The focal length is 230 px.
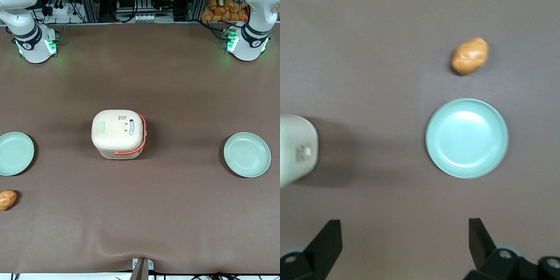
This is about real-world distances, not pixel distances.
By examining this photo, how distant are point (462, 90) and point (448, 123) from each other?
0.09m

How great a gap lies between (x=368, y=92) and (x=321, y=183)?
280 mm

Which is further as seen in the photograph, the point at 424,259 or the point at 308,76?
the point at 424,259

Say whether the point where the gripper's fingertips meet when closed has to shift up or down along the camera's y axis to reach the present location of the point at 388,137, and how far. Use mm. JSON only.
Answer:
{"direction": "up", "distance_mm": 59}

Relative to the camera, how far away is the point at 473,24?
0.55 meters

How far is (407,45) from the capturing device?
0.56m

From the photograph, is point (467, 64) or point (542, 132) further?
point (542, 132)

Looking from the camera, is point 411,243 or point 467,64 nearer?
point 467,64

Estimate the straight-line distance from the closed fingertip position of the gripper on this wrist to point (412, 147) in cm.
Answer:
43.6

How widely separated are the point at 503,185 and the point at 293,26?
0.68m

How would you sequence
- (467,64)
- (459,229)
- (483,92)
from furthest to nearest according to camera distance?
(459,229) > (483,92) > (467,64)

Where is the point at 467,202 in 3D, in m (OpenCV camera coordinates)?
(0.125, 0.168, 0.598)

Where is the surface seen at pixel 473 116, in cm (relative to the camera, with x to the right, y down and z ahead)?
(13.5, -5.9, 56.4)

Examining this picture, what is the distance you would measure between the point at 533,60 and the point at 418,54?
0.932ft

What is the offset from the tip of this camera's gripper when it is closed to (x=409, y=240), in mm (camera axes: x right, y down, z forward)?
(-19, 225, 464)

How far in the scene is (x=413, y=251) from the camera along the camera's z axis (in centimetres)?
62.2

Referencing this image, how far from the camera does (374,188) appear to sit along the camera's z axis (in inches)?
23.92

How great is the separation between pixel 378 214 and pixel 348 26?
1.627 ft

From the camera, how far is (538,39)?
1.778 ft

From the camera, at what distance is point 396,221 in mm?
615

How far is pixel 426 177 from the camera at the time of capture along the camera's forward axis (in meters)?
0.60

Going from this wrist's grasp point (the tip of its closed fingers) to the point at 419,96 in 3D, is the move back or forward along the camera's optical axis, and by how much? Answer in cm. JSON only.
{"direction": "forward", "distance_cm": 41.9}

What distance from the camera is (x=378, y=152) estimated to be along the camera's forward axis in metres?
0.60

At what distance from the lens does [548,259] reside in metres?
0.09

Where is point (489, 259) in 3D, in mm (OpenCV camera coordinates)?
(29, 51, 94)

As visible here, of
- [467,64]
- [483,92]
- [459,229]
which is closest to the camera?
[467,64]

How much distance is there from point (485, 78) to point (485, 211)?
34.6 cm
